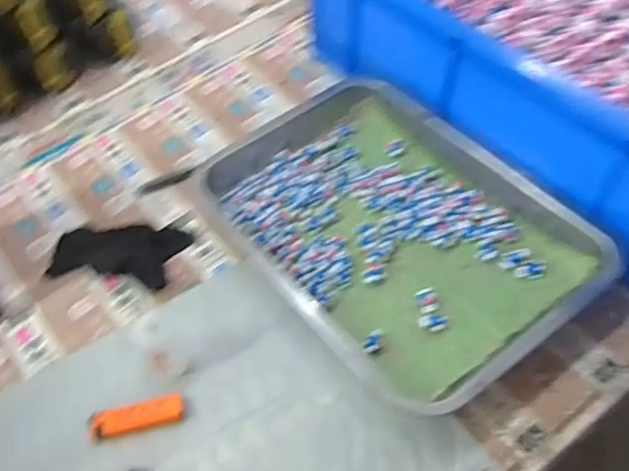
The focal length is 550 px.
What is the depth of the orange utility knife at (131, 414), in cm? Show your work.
Edges: (89, 429), (185, 405)
Actual span across the view ≈ 8.6 cm
Span in pixels = √((185 − 89)² + (429 − 405)²) = 99 px
Distance from the camera = focal length × actual span / span in pixels = 550 × 8.6 / 99 = 47.8 cm
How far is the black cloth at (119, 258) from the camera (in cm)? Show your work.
Edges: (45, 275), (194, 237)
Actual span across the view ≈ 16.0 cm
Span in pixels = √((194 − 45)² + (275 − 237)²) = 154 px
Distance from the camera = focal length × actual span / span in pixels = 550 × 16.0 / 154 = 57.1 cm
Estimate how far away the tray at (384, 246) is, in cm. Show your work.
Edges: (283, 114), (525, 358)
Actual span across the view ≈ 34.2 cm
Span in pixels = √((525 − 283)² + (358 − 114)²) = 344 px
Distance from the camera = focal length × actual span / span in pixels = 550 × 34.2 / 344 = 54.7 cm
